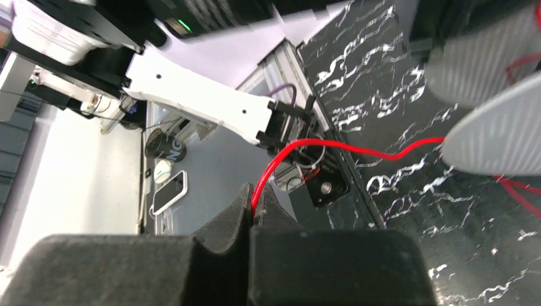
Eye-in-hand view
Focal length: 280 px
Query: From where the camera stands, is point (501, 204) or point (381, 40) closer? Return JSON.
Result: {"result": "point (501, 204)"}
Query: What's the range from the camera to point (42, 148)? Answer in cm. Return JSON.
Result: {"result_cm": 201.9}
Query: Point (411, 20) is less than 20 centimetres from camera, true? Return JSON.
Result: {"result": true}
Query: What is the depth value of point (355, 72)? Answer in cm. Return JSON.
Result: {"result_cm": 51.2}
